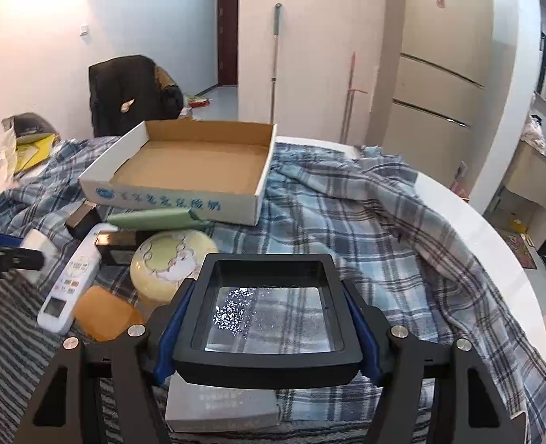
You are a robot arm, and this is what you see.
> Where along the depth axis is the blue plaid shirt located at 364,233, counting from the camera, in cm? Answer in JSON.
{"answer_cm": 26.2}
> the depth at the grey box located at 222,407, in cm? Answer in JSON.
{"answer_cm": 10.3}
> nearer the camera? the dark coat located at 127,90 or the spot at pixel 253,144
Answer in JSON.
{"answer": "spot at pixel 253,144"}
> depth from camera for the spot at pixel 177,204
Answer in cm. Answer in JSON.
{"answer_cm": 24.2}
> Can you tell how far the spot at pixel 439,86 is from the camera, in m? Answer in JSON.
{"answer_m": 0.853}
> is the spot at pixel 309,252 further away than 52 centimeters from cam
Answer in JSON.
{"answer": false}
